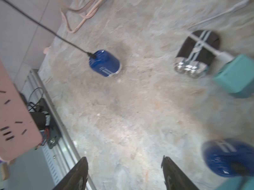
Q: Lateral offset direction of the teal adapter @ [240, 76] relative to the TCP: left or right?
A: Right
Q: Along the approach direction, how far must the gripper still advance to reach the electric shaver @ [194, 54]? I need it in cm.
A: Approximately 12.8 centimetres
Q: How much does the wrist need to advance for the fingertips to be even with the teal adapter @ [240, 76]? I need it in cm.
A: Approximately 8.5 centimetres
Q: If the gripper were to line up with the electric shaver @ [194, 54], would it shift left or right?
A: Right
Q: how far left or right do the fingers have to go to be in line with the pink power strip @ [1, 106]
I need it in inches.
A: Left by 6.0 inches
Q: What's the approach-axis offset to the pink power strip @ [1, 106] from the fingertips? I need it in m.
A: Approximately 0.051 metres
